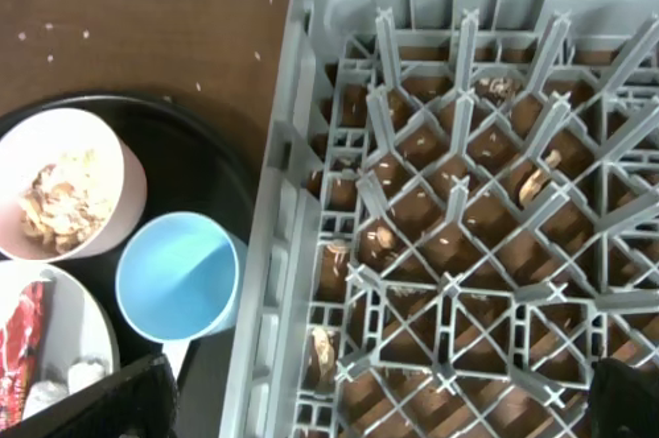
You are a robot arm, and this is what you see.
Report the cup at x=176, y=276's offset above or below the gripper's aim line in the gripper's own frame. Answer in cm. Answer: Move the gripper 9.1cm down.
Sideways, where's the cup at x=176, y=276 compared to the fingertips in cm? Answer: 14.5cm left.
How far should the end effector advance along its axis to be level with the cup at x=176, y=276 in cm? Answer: It's 18.9cm.
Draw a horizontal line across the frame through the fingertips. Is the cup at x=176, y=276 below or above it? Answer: In the frame, the cup at x=176, y=276 is above the fingertips.
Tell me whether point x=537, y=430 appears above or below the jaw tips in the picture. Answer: Point x=537, y=430 appears below the jaw tips in the picture.
